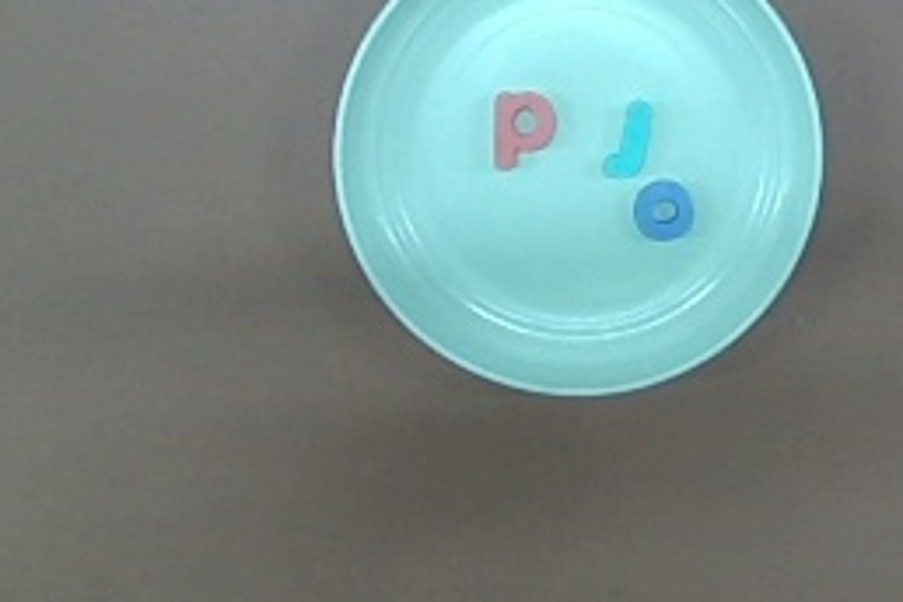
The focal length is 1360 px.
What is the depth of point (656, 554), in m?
0.596
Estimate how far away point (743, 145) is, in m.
0.565
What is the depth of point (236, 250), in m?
0.574
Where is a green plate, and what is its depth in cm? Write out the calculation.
Location: (575, 159)
Edge pixels: (334, 155), (820, 155)
Size in pixels = 820 - 334 = 486 px
Actual size: about 19.7 cm
Distance from the camera = focal length * actual size / size in pixels = 1360 * 19.7 / 486 = 55.1 cm
